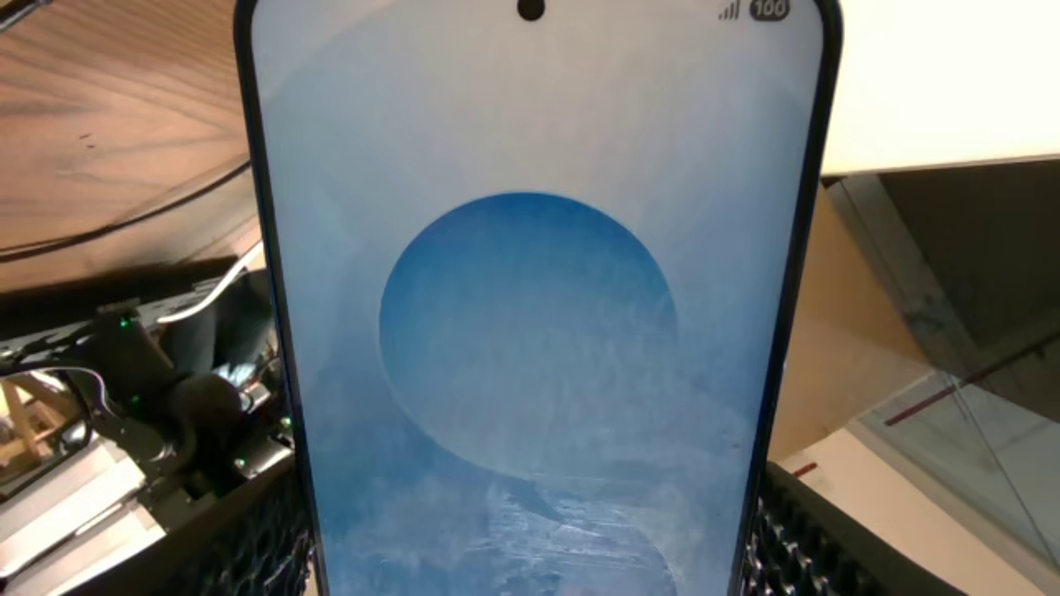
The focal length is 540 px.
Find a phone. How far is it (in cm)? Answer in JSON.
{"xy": [539, 158], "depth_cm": 7.1}
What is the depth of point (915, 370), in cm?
93.8
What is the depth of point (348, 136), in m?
0.072
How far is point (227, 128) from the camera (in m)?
0.338
